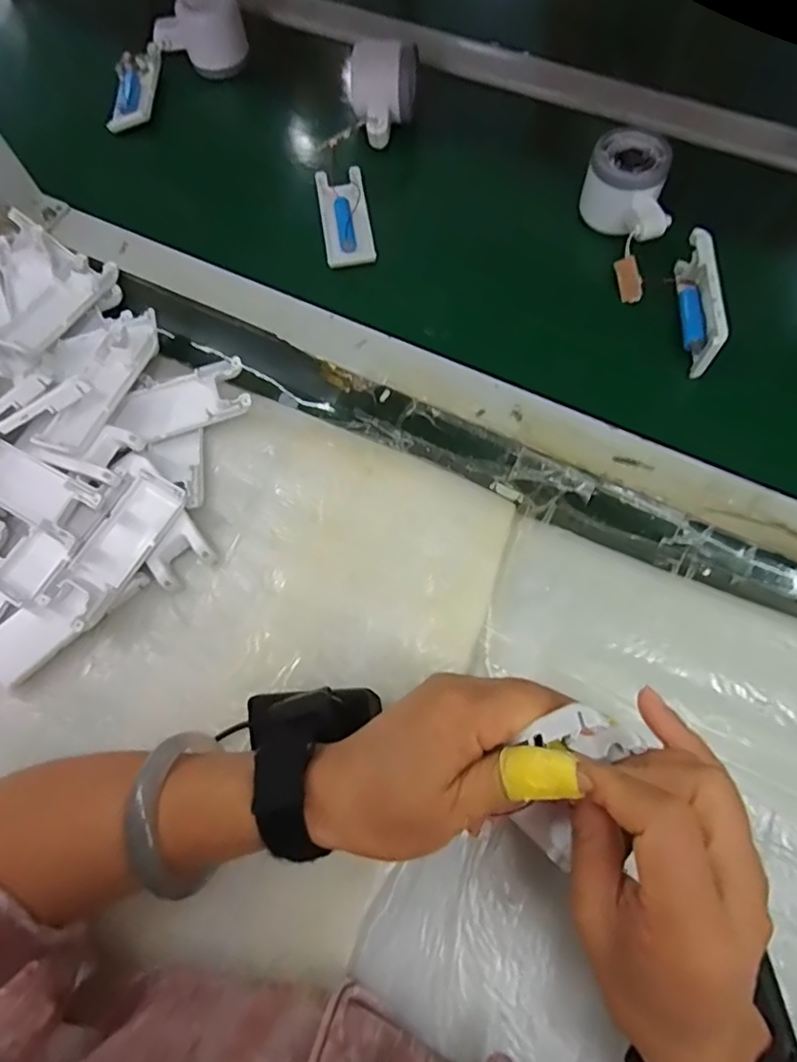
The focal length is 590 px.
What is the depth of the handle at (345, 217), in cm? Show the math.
Edge pixels: (323, 170), (339, 269)
Real span ≈ 8.3 cm
Span in the image = √((339 - 323)² + (269 - 170)²) = 100 px
Distance = focal length × real span / span in the image = 590 × 8.3 / 100 = 49.0 cm
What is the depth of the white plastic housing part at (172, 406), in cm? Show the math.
Edge pixels: (115, 417), (237, 375)
Real span ≈ 9.1 cm
Span in the image = √((237 - 115)² + (417 - 375)²) = 129 px
Distance = focal length × real span / span in the image = 590 × 9.1 / 129 = 41.6 cm
